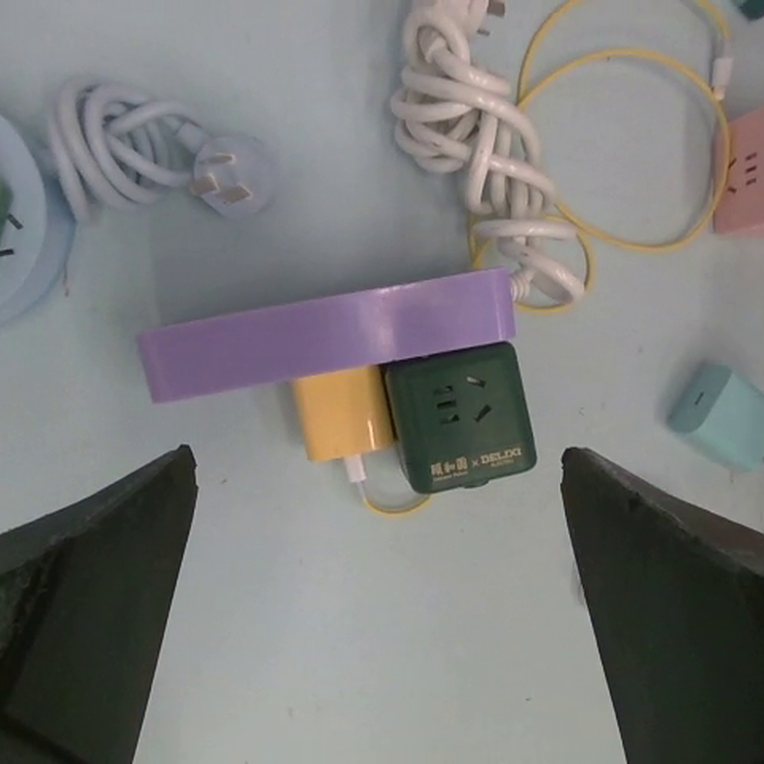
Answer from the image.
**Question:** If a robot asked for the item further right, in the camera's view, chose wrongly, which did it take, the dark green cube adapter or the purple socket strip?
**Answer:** the purple socket strip

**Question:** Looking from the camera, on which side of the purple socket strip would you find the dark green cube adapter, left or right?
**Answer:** right

